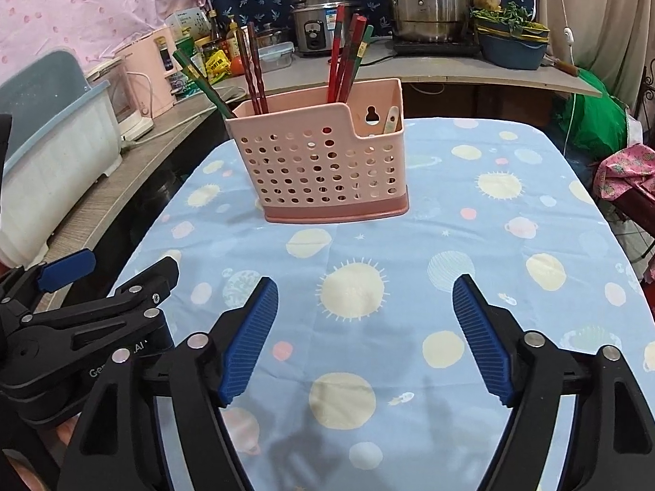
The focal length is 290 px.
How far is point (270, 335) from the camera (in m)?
0.246
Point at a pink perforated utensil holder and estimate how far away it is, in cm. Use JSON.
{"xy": [320, 161], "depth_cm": 29.9}
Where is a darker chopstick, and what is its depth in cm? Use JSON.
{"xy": [257, 68], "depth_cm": 29.8}
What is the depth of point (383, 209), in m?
0.344
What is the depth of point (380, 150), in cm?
29.2
